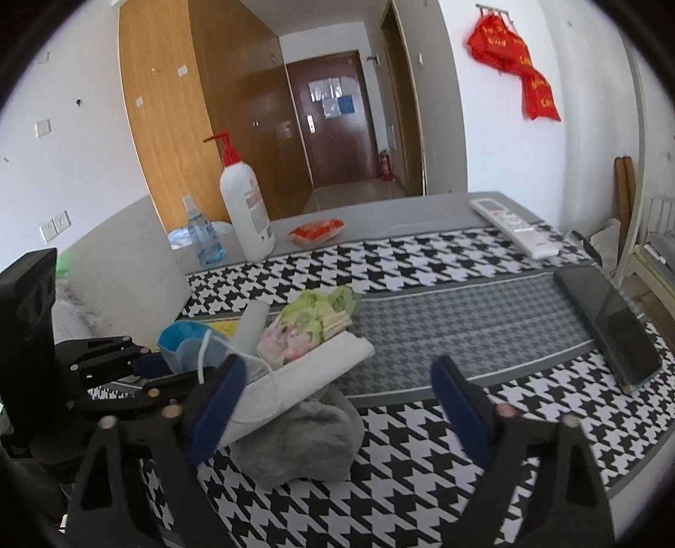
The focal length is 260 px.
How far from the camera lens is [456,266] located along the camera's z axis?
268 mm

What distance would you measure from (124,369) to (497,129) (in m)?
1.486

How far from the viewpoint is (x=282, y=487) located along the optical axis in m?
0.122

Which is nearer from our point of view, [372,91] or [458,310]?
[458,310]

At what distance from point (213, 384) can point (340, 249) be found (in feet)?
0.942

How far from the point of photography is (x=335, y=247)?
358 mm

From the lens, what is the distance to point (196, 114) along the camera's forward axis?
3.327 ft

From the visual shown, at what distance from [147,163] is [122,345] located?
65.11 inches

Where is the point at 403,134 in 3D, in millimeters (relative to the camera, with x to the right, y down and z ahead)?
(663, -1548, 2243)

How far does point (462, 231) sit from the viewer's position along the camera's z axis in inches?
13.15

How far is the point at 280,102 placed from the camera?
92.32 inches

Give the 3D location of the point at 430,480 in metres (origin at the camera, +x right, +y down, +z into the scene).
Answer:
(0.053, 0.111, 0.110)

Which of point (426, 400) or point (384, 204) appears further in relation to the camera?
point (384, 204)

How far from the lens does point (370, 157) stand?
3.394m

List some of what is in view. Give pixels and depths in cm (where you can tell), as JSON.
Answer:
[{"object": "dark phone", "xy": [611, 328]}, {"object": "remote", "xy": [515, 228], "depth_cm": 27.6}, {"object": "grey cloth", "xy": [304, 438], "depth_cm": 12.1}, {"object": "blue mask", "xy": [186, 342], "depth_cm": 12.3}, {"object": "white pump bottle", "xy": [244, 210], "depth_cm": 32.6}, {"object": "clear spray bottle", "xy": [202, 235]}]

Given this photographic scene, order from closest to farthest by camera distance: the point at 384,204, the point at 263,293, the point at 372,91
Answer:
the point at 263,293 → the point at 384,204 → the point at 372,91

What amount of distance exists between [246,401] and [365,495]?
9.0cm

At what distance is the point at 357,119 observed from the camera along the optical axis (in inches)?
120.67
